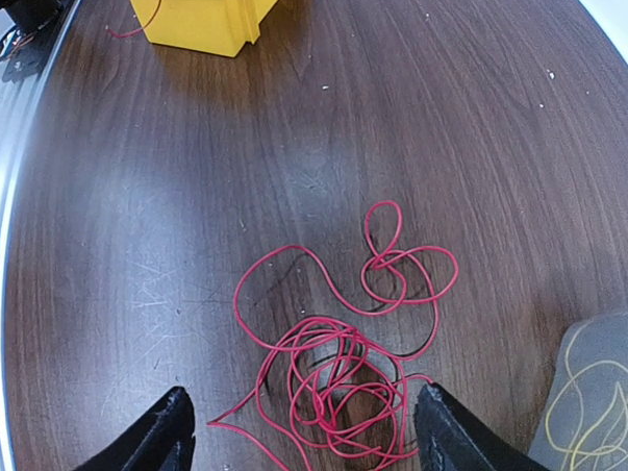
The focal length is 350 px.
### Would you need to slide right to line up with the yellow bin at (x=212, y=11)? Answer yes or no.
no

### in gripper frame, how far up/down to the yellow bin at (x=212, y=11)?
up: 0.138 m

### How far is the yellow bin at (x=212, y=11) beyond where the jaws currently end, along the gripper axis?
approximately 0.215 m

